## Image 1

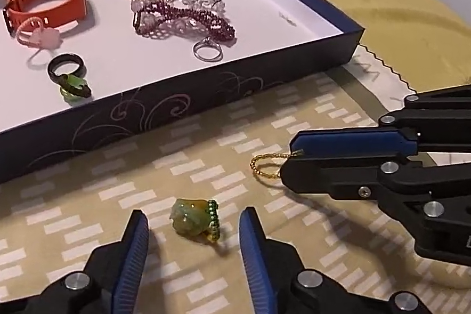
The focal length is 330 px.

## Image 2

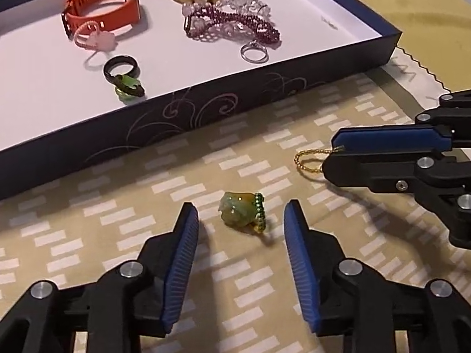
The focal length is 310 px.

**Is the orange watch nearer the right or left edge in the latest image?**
Left

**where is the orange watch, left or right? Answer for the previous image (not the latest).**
Left

